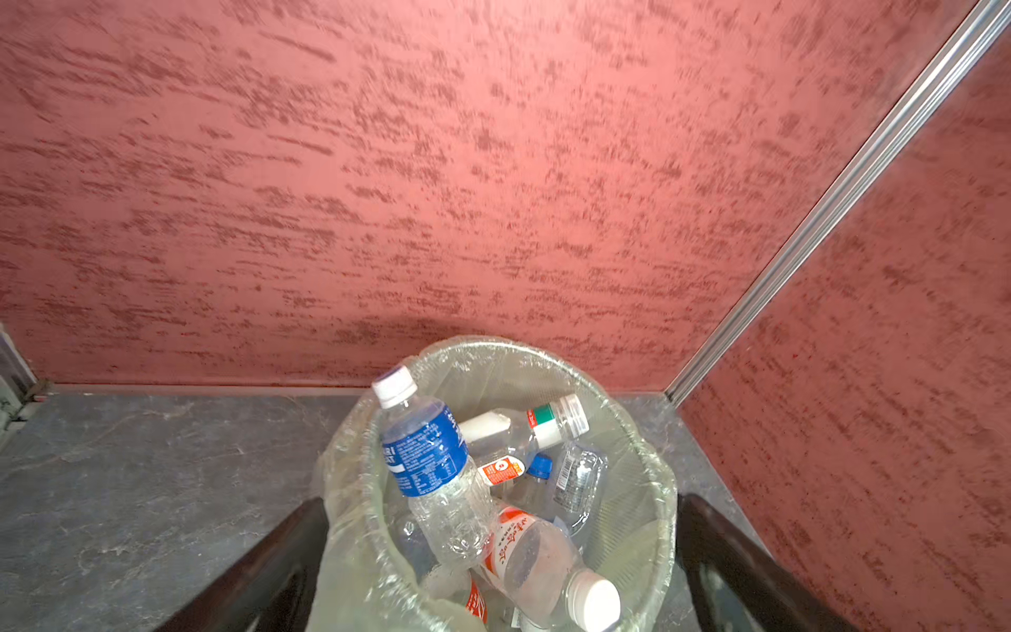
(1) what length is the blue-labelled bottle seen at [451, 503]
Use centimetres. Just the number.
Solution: 16.3
